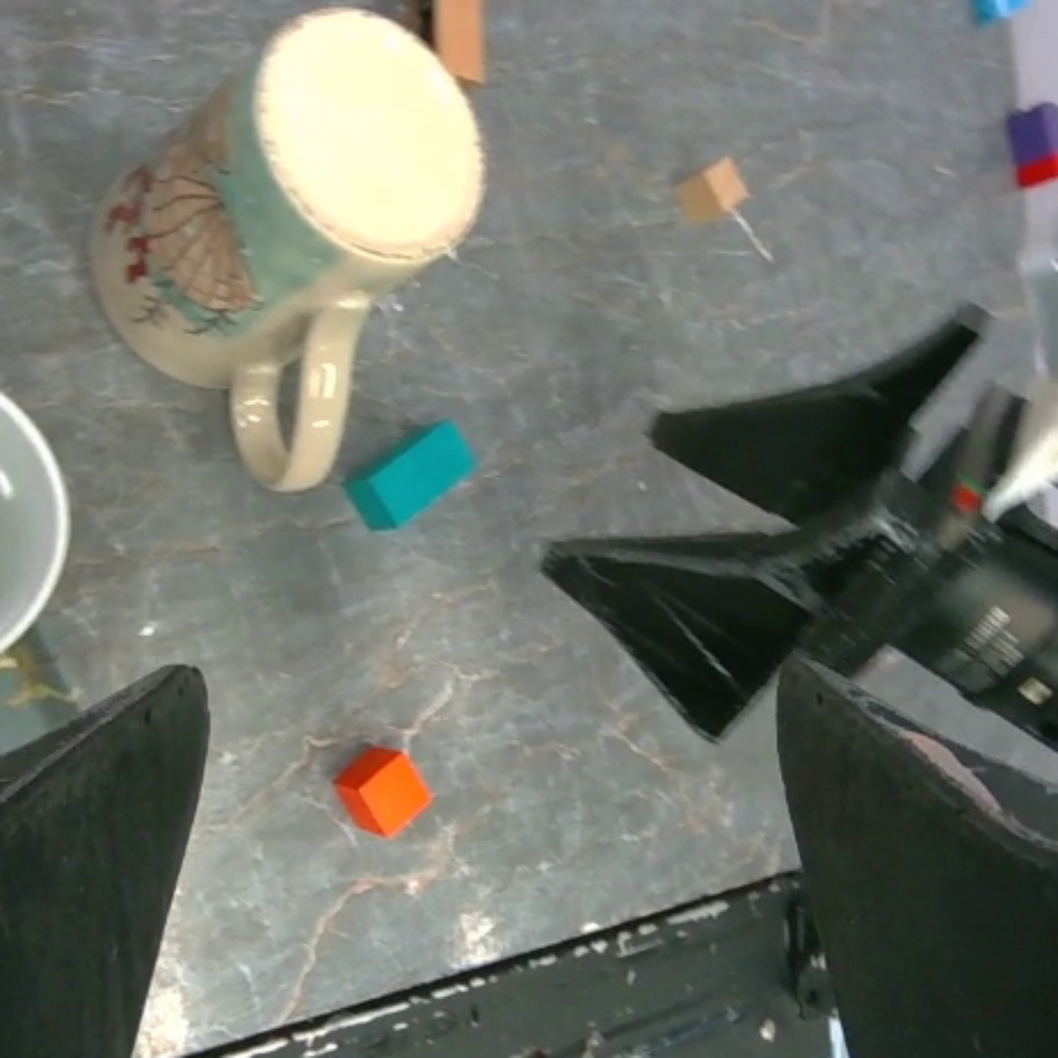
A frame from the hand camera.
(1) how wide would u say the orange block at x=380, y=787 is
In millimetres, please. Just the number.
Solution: 32
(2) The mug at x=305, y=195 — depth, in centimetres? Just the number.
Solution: 26.4
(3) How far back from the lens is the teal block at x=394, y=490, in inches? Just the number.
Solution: 16.1
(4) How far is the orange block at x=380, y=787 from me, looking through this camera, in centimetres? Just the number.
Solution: 39.6
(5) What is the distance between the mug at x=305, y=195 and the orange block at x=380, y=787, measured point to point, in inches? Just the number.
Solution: 9.1
